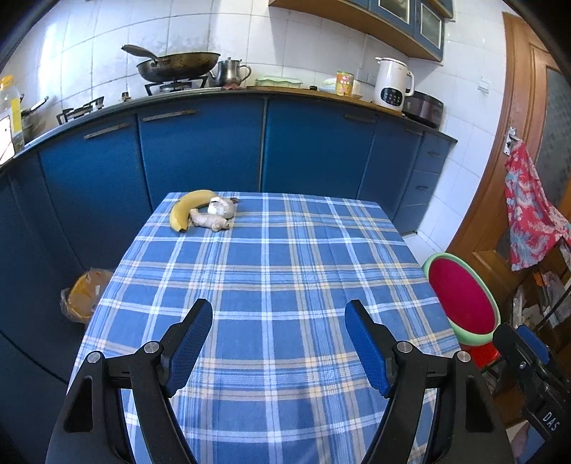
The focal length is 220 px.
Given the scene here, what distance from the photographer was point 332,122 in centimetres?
67.8

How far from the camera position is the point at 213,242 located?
37.4 cm

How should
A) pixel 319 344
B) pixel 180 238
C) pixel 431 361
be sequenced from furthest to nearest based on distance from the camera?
pixel 180 238 → pixel 319 344 → pixel 431 361

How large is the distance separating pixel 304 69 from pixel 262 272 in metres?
1.177

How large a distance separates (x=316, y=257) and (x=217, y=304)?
182 mm

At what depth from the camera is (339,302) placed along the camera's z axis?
0.300m

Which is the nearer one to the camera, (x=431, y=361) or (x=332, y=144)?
(x=431, y=361)

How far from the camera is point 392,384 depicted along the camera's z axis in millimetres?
58

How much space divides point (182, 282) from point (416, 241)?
157.1 centimetres

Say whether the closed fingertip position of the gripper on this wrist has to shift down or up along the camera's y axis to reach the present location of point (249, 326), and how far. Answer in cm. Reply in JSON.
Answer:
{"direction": "down", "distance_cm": 6.9}

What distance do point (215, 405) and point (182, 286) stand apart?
17.4 cm

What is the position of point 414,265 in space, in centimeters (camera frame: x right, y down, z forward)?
(26.2, 4.2, 37.3)

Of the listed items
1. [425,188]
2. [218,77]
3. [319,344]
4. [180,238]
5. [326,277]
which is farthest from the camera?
[425,188]

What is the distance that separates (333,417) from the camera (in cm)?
17.4

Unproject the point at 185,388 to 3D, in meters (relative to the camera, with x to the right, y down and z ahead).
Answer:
(-0.102, 0.156, 0.184)

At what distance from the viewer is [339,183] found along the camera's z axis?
0.875 metres

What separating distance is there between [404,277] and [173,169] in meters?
0.660

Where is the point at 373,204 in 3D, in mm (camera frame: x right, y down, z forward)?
(249, -105, 549)

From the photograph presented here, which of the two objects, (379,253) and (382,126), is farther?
(382,126)

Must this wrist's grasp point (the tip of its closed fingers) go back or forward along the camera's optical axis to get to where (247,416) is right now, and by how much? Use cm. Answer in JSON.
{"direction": "forward", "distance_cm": 4.1}

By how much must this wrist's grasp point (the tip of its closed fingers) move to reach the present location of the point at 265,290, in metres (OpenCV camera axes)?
(-0.021, 0.031, 0.176)

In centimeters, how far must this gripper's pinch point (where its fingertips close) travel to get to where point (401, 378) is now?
8.5

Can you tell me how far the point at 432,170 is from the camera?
1.079 meters

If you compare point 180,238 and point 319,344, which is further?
point 180,238

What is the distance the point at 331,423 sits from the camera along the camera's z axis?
6.65 inches

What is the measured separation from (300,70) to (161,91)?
753 mm

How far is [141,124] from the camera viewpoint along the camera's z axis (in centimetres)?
45.5
